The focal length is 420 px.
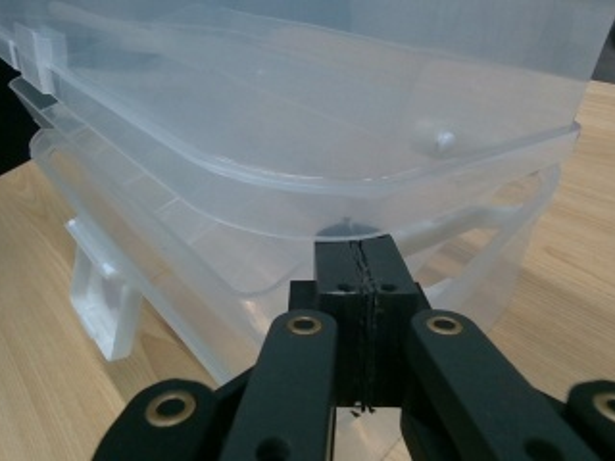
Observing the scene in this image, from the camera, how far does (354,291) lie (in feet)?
0.271

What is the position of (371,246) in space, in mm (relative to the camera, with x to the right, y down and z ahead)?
(16, 4, 105)

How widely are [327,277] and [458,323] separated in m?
0.027

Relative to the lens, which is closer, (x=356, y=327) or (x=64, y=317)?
(x=356, y=327)

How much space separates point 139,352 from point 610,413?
284 mm

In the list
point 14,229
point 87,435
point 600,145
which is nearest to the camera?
point 87,435

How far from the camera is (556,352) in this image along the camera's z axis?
232mm

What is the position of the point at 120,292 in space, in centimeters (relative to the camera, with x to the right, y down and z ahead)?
(-9.6, 3.2, 21.5)

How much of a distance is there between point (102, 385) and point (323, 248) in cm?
23.5

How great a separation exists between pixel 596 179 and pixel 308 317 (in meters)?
0.335

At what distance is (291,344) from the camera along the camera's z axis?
6.8 cm

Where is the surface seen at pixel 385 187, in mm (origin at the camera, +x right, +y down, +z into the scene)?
(21, -12, 111)

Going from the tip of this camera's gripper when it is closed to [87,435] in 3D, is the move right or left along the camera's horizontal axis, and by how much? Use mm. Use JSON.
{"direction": "left", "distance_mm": 142}

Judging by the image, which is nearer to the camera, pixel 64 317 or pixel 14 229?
pixel 64 317

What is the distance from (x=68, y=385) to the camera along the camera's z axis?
27.6cm

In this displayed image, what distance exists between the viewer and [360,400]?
85mm

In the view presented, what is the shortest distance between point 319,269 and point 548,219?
0.271 m

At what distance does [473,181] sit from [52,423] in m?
0.280

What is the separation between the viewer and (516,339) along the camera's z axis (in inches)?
9.50

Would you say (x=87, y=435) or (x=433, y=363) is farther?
(x=87, y=435)

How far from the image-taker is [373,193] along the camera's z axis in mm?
109

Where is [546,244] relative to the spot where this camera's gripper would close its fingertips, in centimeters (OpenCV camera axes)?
(15.5, 0.1, 17.2)

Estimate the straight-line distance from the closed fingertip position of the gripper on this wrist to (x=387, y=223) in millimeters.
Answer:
18

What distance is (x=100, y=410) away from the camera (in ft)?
0.851

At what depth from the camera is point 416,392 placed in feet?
0.244

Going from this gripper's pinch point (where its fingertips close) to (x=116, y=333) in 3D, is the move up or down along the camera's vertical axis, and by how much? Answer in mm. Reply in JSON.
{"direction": "down", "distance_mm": 45}

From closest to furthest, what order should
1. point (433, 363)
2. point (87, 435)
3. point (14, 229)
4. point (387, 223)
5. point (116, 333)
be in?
point (433, 363) < point (387, 223) < point (116, 333) < point (87, 435) < point (14, 229)
